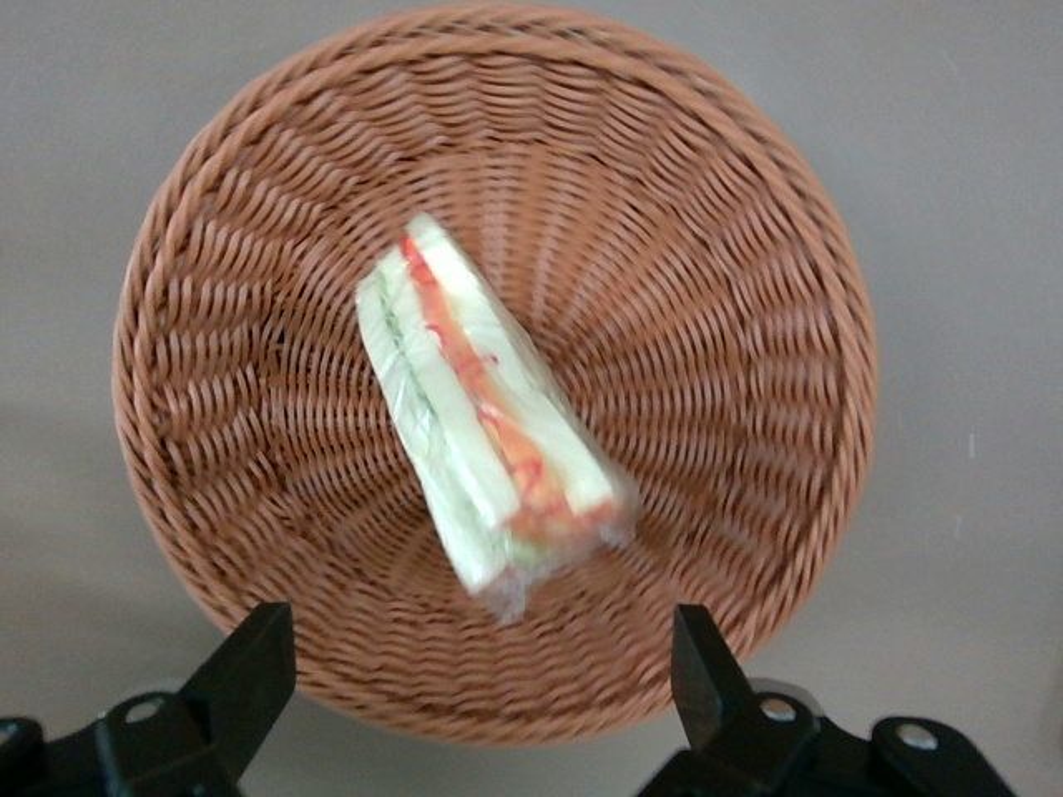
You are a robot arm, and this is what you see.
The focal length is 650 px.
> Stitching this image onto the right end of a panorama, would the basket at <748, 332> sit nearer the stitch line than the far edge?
no
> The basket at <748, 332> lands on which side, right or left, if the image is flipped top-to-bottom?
right
